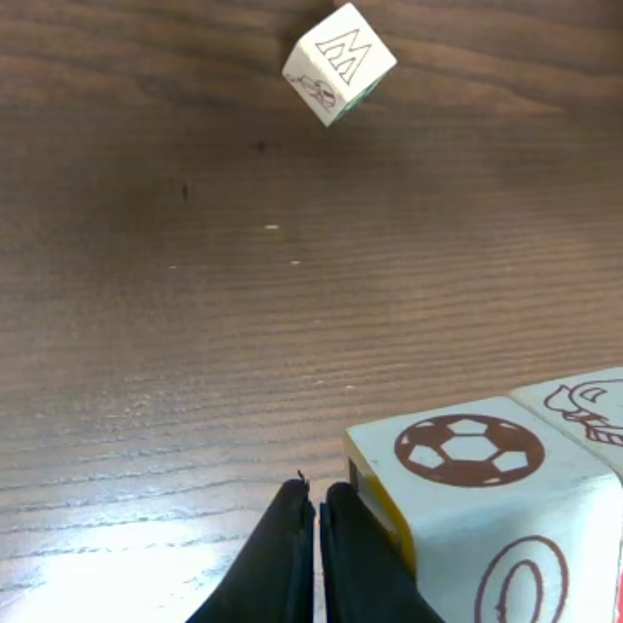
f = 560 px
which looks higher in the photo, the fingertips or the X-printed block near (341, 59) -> the X-printed block near (341, 59)
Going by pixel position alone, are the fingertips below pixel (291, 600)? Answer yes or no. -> no
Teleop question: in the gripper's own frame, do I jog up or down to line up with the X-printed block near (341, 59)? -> up
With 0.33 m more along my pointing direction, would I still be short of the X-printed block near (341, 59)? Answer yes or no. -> no
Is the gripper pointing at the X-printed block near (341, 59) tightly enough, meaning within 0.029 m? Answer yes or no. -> no
